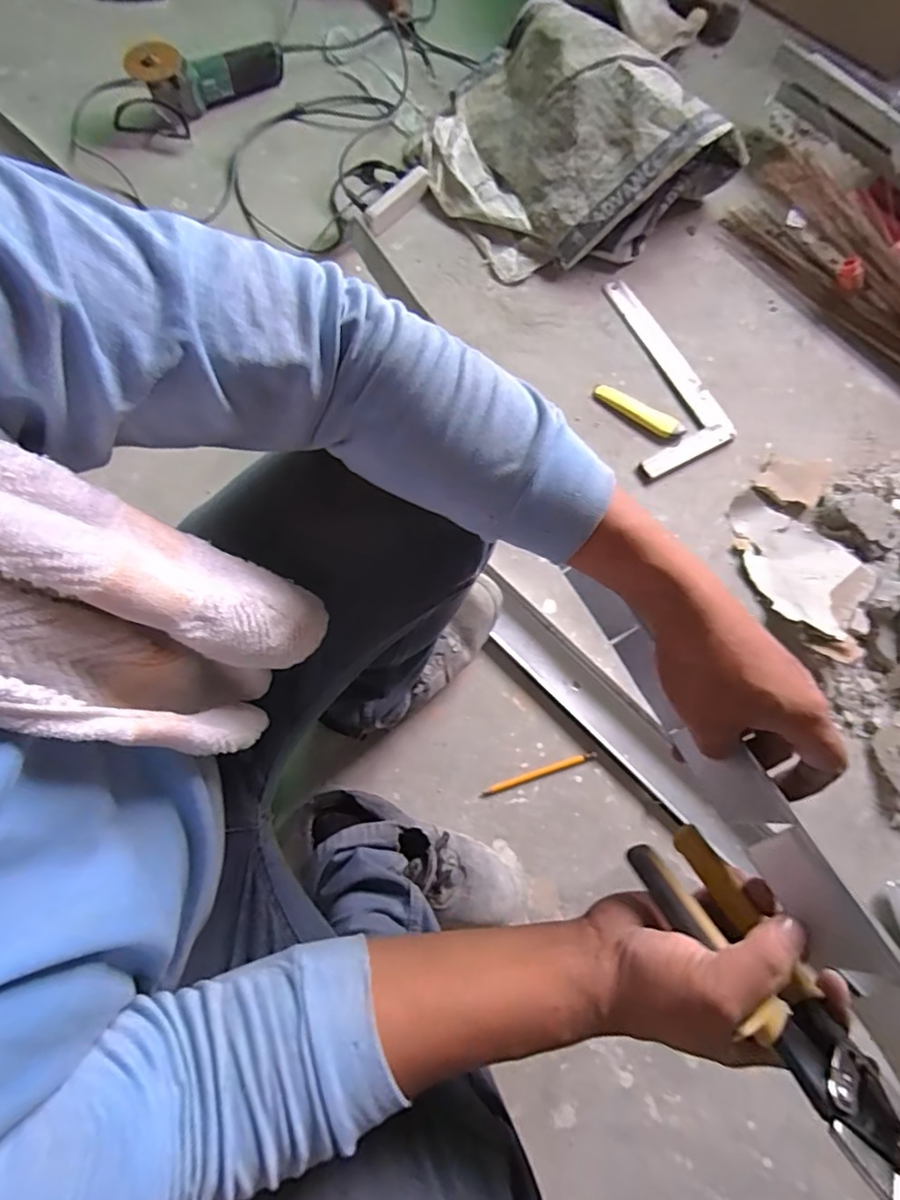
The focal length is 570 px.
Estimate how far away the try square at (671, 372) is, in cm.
93.0
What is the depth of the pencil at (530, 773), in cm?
77.6
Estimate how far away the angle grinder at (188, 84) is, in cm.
105.8
